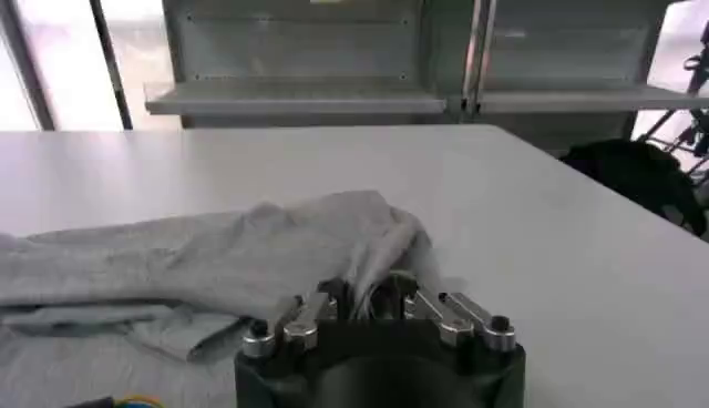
How much distance separates the camera from the spot at (298,111) in inches?
43.7

How far from the camera would you say the spot at (632,294) is in inches?
9.6

How far apart are the spot at (80,212) and the spot at (558,319) in real space, point to point in inches?
15.9

I'd like the distance from the camera to the spot at (685,210). [inches]
45.2

What is the true 3D distance from the spot at (279,91) to the spot at (632,294) in inches?
45.7

What is the depth value of the spot at (558,319) in inches?
8.8

